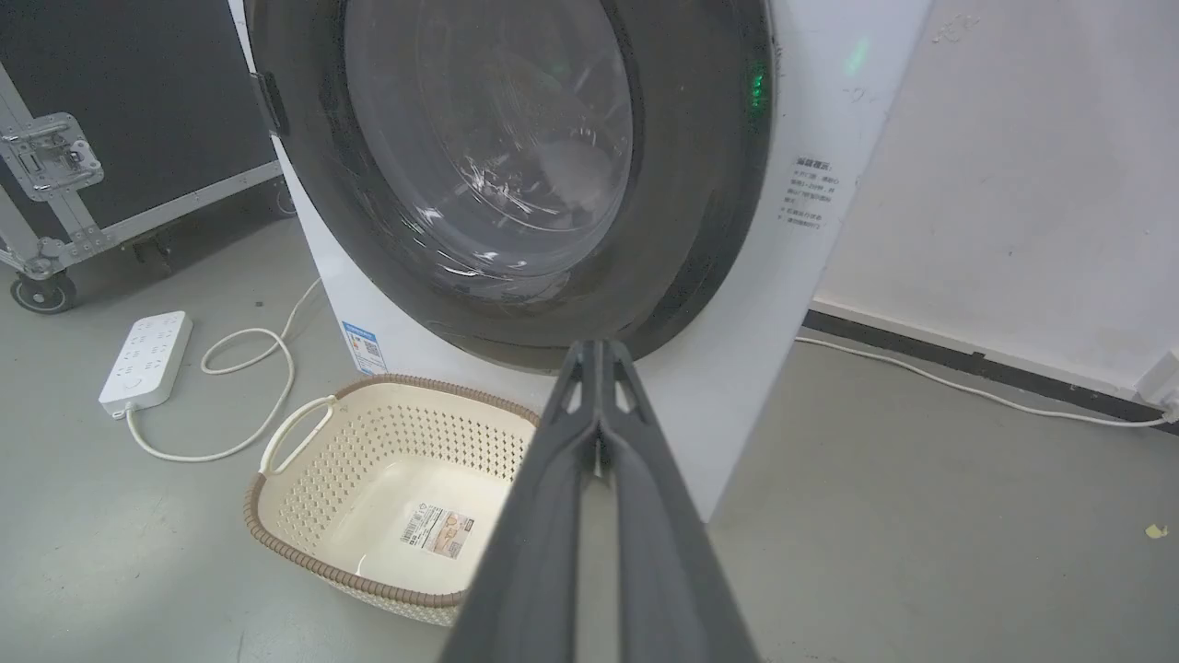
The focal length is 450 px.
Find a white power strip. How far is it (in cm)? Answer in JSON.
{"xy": [141, 378], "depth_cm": 73.5}
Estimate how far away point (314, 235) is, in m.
0.587
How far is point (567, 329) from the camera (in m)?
0.424
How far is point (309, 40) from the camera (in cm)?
39.9
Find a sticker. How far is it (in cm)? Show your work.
Position in the image: (436, 532)
Edge pixels: (410, 520), (465, 539)
Span in pixels = √((465 − 410)² + (539 − 520)²) = 58 px
Real span ≈ 7.9 cm
Depth = focal length × real span / span in pixels = 450 × 7.9 / 58 = 61.3 cm
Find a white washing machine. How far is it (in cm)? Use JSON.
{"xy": [575, 164], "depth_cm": 41.2}
